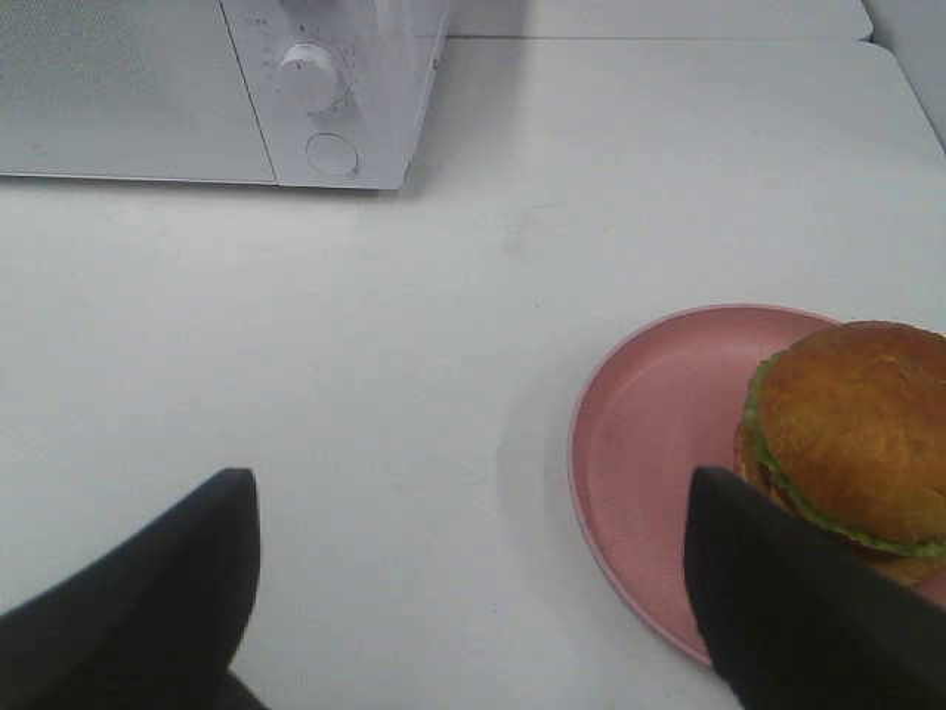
### From the wrist camera view, how far is the pink plate near column 661, row 443 from the fingertips? (Unit: inches)
11.8 inches

### Left or right of the claw is the burger near column 855, row 434?
right

